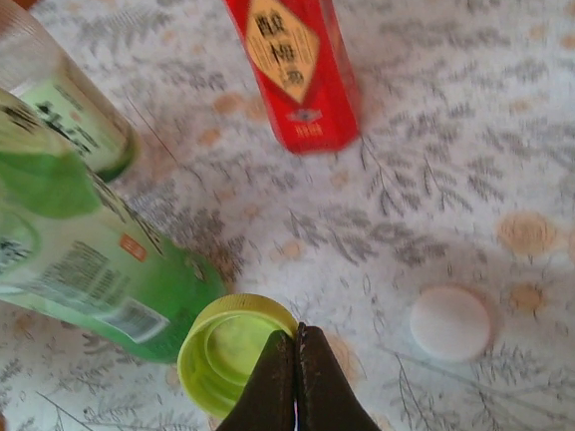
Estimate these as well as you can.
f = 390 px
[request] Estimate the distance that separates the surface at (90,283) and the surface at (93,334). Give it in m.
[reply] approx. 0.141 m
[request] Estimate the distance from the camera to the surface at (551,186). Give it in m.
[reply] approx. 0.230 m
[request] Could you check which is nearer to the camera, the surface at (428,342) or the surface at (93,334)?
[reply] the surface at (428,342)
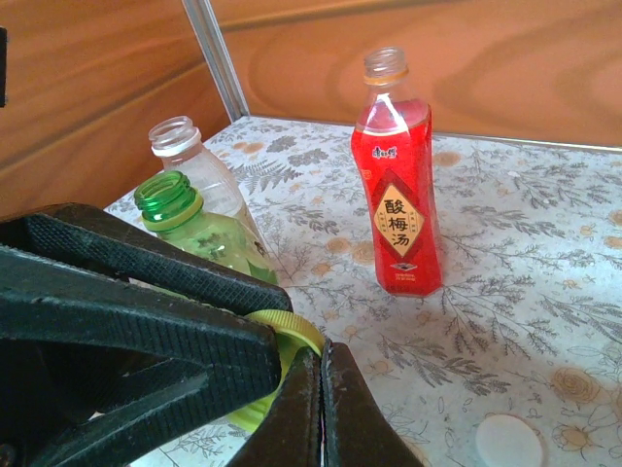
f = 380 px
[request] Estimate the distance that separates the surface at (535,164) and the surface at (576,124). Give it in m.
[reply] approx. 0.099 m
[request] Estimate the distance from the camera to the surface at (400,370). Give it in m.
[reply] approx. 0.311 m
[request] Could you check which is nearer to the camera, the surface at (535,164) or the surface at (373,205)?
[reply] the surface at (373,205)
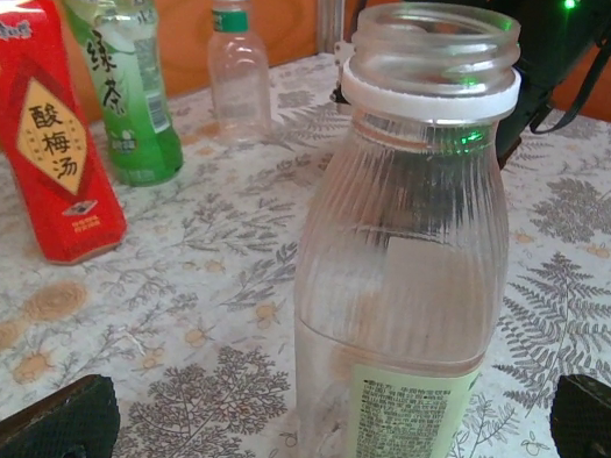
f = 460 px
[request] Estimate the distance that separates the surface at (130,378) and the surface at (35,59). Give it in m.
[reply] approx. 0.190 m
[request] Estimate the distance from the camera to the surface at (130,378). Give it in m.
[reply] approx. 0.259 m
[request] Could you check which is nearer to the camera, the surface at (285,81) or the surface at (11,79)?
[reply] the surface at (11,79)
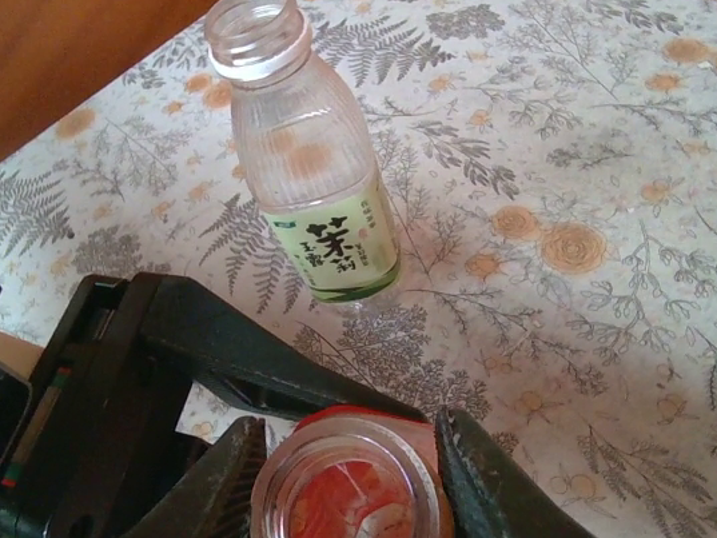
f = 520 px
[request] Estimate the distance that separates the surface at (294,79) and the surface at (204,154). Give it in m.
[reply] approx. 0.289 m
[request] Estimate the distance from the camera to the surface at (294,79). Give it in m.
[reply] approx. 0.200 m
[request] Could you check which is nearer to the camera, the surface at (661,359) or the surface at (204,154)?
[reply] the surface at (661,359)
